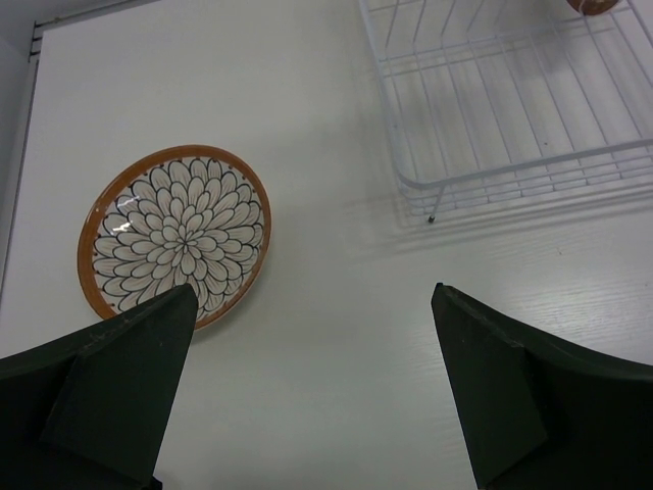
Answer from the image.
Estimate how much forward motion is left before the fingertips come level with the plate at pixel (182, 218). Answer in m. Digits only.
0.217

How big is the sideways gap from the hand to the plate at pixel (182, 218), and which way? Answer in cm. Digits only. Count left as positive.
15.1

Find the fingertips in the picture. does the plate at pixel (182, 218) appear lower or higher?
higher

